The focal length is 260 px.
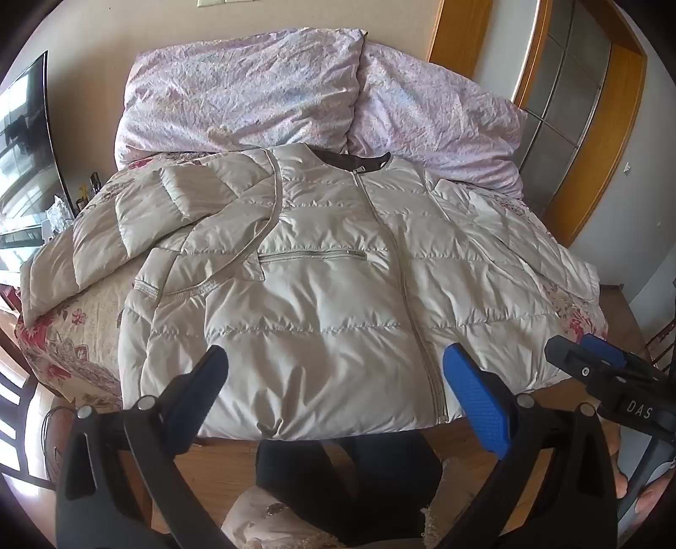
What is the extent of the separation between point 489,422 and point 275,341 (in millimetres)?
174

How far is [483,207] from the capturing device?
0.481 meters

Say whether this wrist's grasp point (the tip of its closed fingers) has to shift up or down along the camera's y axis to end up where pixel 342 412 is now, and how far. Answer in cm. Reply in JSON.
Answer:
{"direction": "down", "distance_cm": 6.5}

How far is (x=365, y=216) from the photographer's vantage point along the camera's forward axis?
352mm

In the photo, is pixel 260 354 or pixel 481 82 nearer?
pixel 260 354

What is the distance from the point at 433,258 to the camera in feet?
1.058

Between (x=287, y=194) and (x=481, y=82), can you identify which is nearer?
(x=287, y=194)

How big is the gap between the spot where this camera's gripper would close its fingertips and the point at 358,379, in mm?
77

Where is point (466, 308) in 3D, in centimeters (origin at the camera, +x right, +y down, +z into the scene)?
(14.8, 3.8, 27.0)

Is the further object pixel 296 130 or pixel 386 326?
pixel 296 130

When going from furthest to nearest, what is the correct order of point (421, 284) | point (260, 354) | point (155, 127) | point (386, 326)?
point (155, 127) > point (421, 284) > point (386, 326) > point (260, 354)

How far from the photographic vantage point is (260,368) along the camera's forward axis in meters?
0.182

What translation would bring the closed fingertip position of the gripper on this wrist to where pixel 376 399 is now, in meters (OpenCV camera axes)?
(0.031, 0.060, 0.051)

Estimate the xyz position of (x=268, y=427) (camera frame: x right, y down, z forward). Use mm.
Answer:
(-49, 108, 158)

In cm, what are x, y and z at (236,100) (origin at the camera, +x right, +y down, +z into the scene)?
(-23.3, -41.0, 47.1)

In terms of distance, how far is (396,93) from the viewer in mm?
507

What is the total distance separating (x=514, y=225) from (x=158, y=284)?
63.7 centimetres

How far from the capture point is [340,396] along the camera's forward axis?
177 mm

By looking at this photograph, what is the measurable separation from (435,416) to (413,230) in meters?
0.250

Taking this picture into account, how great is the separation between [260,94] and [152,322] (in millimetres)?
537

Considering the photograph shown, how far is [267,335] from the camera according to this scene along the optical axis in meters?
0.208

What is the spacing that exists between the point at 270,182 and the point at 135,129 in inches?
17.65

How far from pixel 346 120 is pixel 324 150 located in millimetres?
114

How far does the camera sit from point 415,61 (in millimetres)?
482

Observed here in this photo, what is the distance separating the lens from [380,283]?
26.7cm

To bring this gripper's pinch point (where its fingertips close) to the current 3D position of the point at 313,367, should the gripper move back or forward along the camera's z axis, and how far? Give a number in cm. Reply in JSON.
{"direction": "forward", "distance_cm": 6.1}

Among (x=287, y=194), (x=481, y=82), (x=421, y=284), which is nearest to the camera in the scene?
(x=421, y=284)
